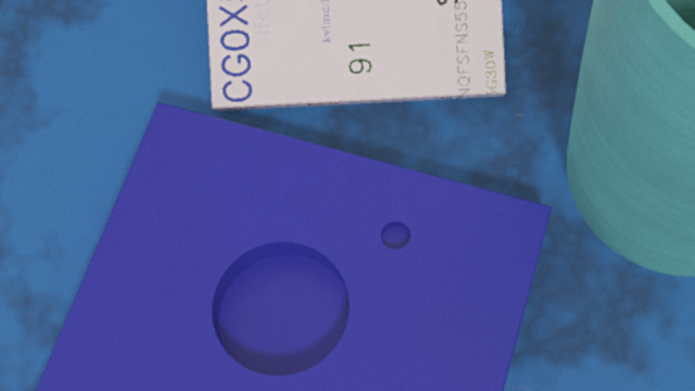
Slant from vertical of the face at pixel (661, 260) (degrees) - 4°
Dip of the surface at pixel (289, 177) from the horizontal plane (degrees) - 0°
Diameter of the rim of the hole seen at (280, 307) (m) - 0.04 m
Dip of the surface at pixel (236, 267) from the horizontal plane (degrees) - 89°
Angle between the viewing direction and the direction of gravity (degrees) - 22°
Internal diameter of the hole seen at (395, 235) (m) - 0.01 m
